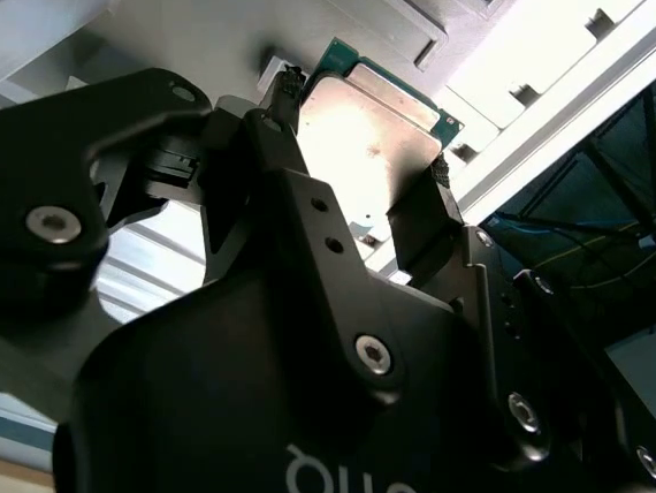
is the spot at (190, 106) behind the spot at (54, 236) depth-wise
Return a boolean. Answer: true
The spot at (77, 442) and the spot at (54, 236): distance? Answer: about 2.8 centimetres
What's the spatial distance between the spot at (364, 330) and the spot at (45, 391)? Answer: about 4.7 centimetres
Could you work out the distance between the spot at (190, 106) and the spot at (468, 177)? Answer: about 18.9 centimetres
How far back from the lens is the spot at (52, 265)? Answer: about 6.1 centimetres
